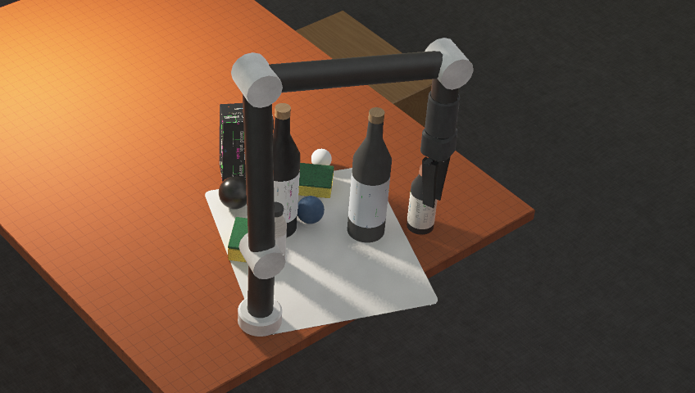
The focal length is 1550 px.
**Question:** Determine whether the spot at pixel x=283, y=235 is located at a distance greater than 6 m from the camera. Answer yes or no.
**Answer:** no

**Question:** Determine whether the spot at pixel x=224, y=191 is located at a distance greater than 6 m from the camera. Answer yes or no.
**Answer:** no

**Question:** Determine whether the ball at pixel x=310, y=210 is located at a distance greater than 2.4 m from the camera. Answer yes or no.
**Answer:** yes

**Question:** Determine whether the bottle at pixel x=370, y=183 is located at a distance greater than 5 m from the camera. Answer yes or no.
**Answer:** no

